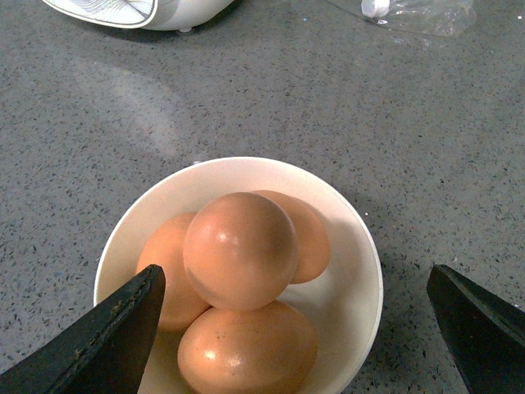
With the camera at the origin and axes x right, y down, z forward, what are the coordinates of the egg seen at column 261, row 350 in centimeters? (-0.1, 5.5, 11.9)
